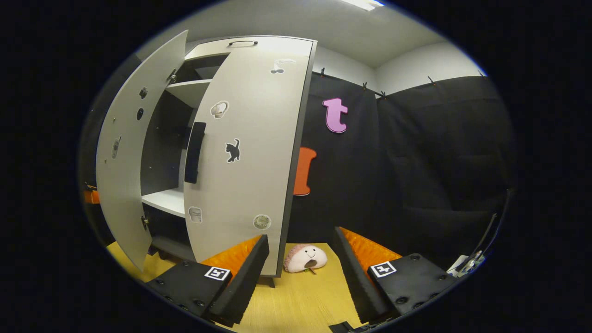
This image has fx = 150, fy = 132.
Question: What's the extra depth of the cabinet at (194, 92) beyond point (263, 218)? I need it in cm.
Answer: 17.6

Question: Estimate how far from the lens point (268, 85) is. I need it in cm.
Answer: 35.4

Question: Which one's nearer, point (220, 100) or point (317, 212)?
Answer: point (220, 100)

Question: how much further back is point (353, 193) compared to point (280, 223)
I need it in cm.
Answer: 73.2

Question: Give me the range from the camera to point (387, 243). I need it in cm.
Answer: 75.5

Question: Now find how far the cabinet at (194, 92) is from point (268, 85). I need it in cm.
Answer: 49.3

Question: Quick check: how far is point (280, 223) from point (387, 243)? I need it in cm.
Answer: 88.1

